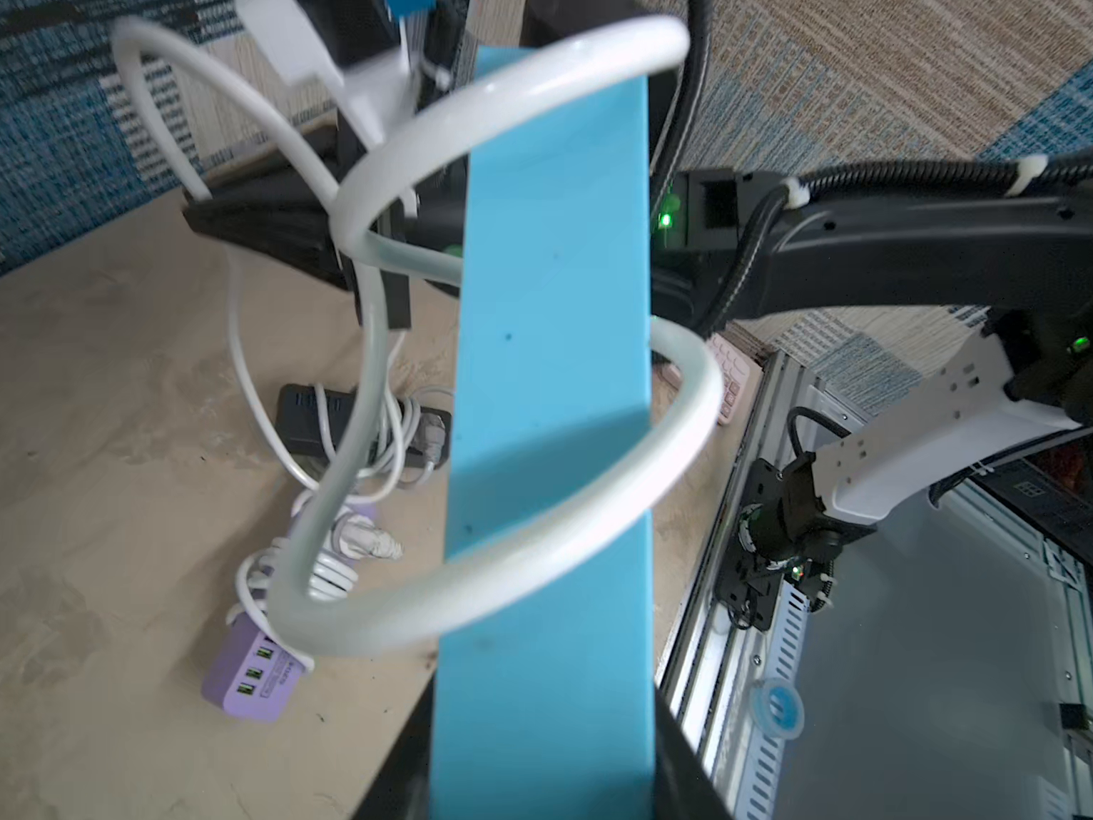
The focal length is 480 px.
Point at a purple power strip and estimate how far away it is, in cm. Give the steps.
Pixel: (252, 676)
Opposite edges: (219, 654), (291, 692)
Size in the image = √((291 - 219)² + (692 - 654)²) = 81 px
Physical size ≈ 5.4 cm
Depth = focal length × physical size / size in the image = 480 × 5.4 / 81 = 32.0 cm
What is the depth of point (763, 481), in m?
0.602
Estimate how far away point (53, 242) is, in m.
0.468
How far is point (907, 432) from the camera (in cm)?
37.9
